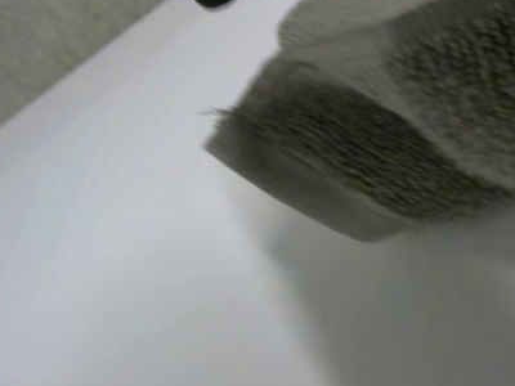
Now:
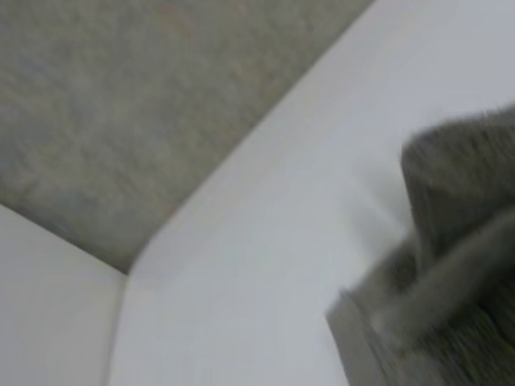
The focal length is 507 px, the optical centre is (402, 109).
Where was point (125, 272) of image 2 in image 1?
out of view
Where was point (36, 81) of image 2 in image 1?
out of view
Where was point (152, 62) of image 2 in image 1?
out of view
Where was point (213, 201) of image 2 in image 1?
[8, 144]
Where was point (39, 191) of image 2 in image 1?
out of view
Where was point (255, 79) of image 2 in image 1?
[77, 18]
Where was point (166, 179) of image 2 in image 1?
out of view
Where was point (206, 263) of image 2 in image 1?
out of view
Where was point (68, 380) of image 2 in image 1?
out of view
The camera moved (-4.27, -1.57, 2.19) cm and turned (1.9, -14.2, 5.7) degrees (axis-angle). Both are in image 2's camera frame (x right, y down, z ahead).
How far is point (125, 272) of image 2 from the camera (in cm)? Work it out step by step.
Match in image 1: out of view, so can't triangulate
Depth by eye ≈ 59.5 cm
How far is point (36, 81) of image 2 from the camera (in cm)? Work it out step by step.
Match in image 1: out of view, so can't triangulate
Depth by eye ≈ 51.9 cm
